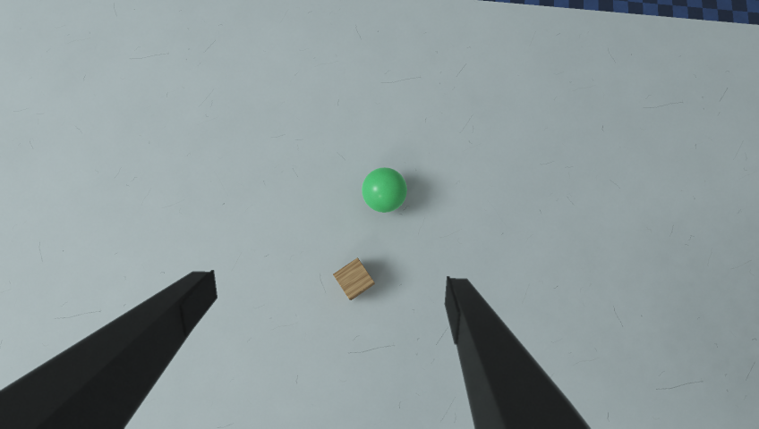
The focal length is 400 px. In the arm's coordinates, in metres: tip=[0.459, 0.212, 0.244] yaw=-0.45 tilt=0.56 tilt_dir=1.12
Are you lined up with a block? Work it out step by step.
Block: pixel (353, 279)
Where the gripper would land: (362, 301)
Gap right in the image ≈ -0.007 m
Gap up in the image ≈ 0.018 m
Image right, in the arm's axes = (cos(yaw), sin(yaw)) = (cos(-0.45), sin(-0.45)) = (0.900, -0.435)
Image up, in the arm's axes = (-sin(yaw), cos(yaw)) = (0.435, 0.900)
Move = gap right * image right + gap up * image up = -0.007 * (0.900, -0.435) + 0.018 * (0.435, 0.900) = (0.002, 0.019) m
Target = tip + move = (0.459, 0.212) + (0.002, 0.019) = (0.461, 0.231) m
Distance to move = sqrt(0.002^2 + 0.019^2) = 0.019 m
Lined up (within 0.02 m)? 0.019 < 0.02, so yes
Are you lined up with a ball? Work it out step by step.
Ball: pixel (384, 189)
Where the gripper would land: (362, 301)
Gap right in the image ≈ 0.016 m
Gap up in the image ≈ 0.090 m
Image right, in the arm's axes = (cos(yaw), sin(yaw)) = (cos(-0.45), sin(-0.45)) = (0.900, -0.435)
Image up, in the arm's axes = (-sin(yaw), cos(yaw)) = (0.435, 0.900)
Move = gap right * image right + gap up * image up = 0.016 * (0.900, -0.435) + 0.090 * (0.435, 0.900) = (0.054, 0.074) m
Target = tip + move = (0.459, 0.212) + (0.054, 0.074) = (0.513, 0.286) m
Distance to move = sqrt(0.054^2 + 0.074^2) = 0.092 m
Lined up (within 0.02 m)? 0.092 >= 0.02, so no
